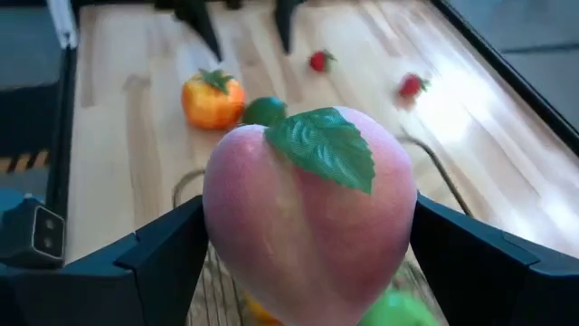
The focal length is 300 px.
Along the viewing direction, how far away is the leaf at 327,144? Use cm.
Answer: 8.4
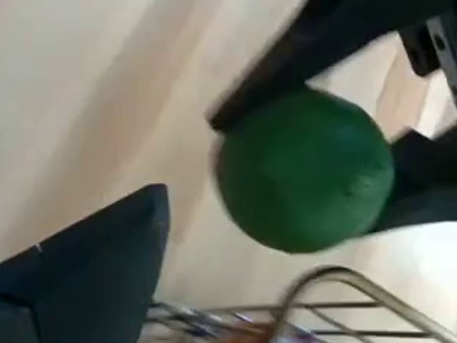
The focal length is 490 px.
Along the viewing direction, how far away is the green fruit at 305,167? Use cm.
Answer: 12.8
